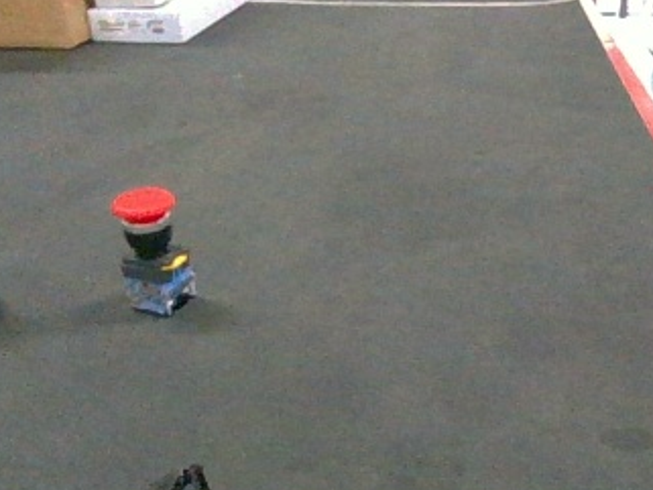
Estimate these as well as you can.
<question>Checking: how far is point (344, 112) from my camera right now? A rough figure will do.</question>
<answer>Maybe 95 cm.</answer>
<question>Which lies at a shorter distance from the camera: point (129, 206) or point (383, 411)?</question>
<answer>Point (383, 411) is closest.</answer>
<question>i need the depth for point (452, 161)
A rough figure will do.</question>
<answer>Depth: 80 cm.</answer>
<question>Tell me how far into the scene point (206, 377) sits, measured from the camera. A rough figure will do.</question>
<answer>Roughly 50 cm from the viewpoint.</answer>
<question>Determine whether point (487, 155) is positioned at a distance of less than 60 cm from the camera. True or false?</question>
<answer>False.</answer>
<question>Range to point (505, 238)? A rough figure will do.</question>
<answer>It's 65 cm away.</answer>
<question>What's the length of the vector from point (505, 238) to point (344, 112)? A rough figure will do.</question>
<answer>Around 36 cm, point to point.</answer>
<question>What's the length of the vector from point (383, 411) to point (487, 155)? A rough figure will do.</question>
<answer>Approximately 43 cm.</answer>
